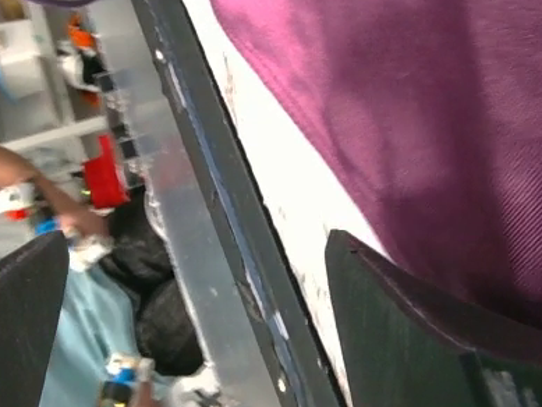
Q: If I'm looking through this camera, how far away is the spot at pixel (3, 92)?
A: Looks like 2159 mm.
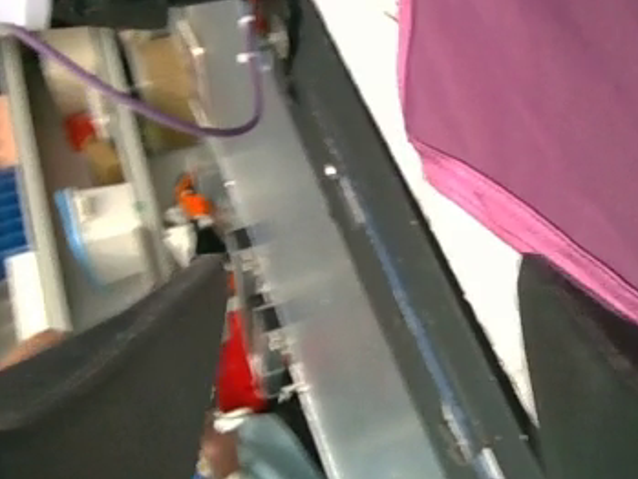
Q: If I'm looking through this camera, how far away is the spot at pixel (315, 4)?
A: Looks like 423 mm.
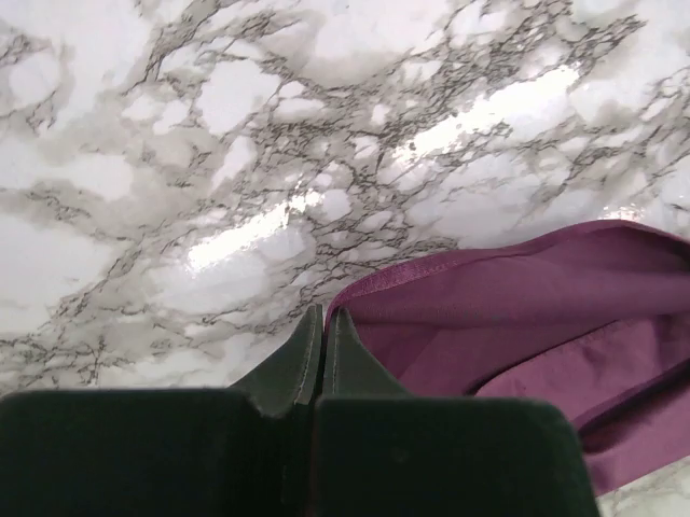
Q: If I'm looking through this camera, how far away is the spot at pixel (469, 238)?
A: Looks like 304 mm.
